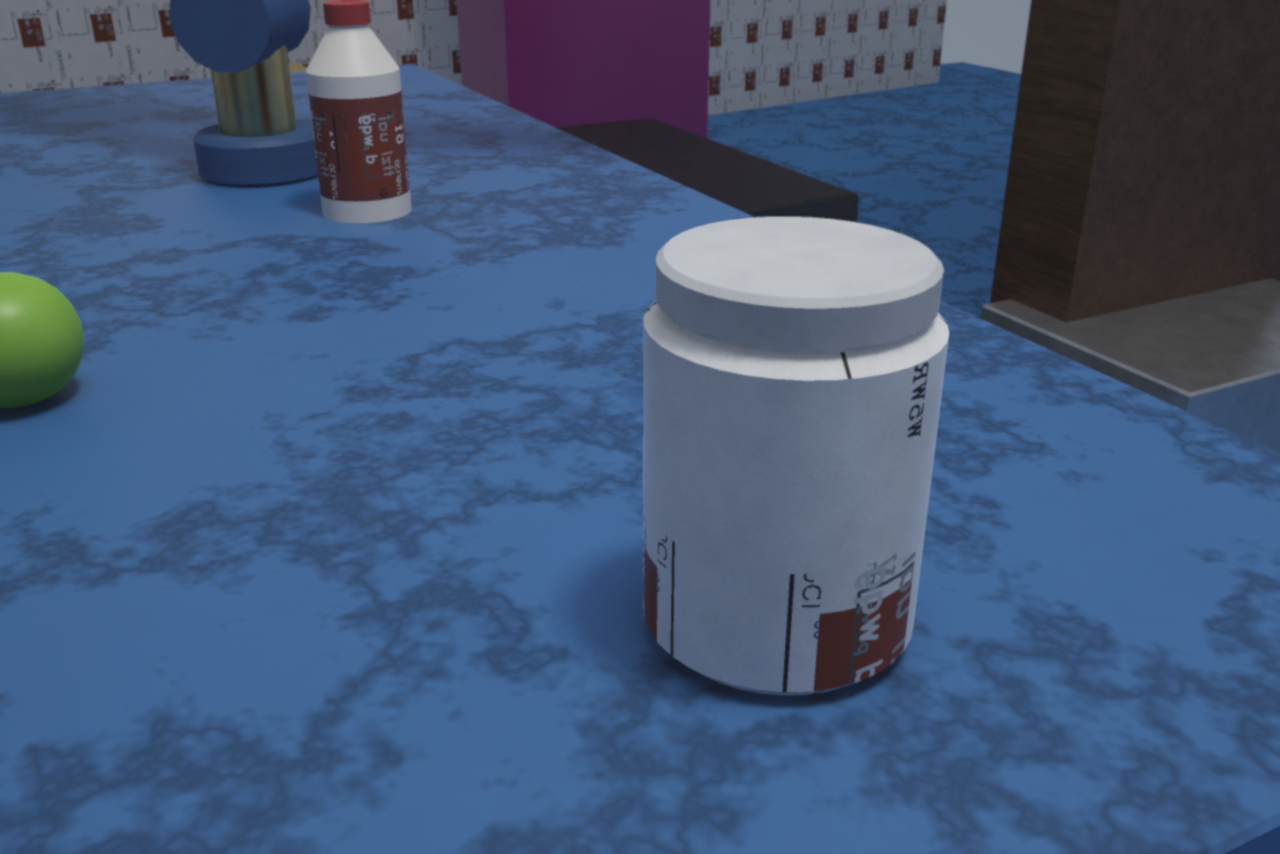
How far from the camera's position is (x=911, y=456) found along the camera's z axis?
31.9cm

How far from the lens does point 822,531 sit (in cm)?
31.5

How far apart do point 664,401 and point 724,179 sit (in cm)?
153.0

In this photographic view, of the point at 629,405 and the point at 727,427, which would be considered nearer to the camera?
the point at 727,427

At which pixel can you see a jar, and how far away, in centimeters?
[789,448], 30.5 centimeters

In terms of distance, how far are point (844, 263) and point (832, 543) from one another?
0.250ft

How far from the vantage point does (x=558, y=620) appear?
14.99 inches

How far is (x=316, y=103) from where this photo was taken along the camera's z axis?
0.779 m

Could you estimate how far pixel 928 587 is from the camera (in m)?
0.398

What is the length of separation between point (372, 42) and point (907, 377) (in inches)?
23.02

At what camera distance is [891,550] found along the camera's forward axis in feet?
1.076

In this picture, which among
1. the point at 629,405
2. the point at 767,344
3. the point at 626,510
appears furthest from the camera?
the point at 629,405

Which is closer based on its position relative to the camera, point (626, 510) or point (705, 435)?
point (705, 435)

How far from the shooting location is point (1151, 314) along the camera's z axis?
1.814 metres

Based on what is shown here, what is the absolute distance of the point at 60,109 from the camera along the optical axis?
46.61 inches

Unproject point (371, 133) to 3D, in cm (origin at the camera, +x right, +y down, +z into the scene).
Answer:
(-18.0, -19.7, 78.3)

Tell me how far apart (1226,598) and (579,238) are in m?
0.484

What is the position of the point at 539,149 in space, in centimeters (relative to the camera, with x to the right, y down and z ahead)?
(-8.7, -24.1, 101.6)
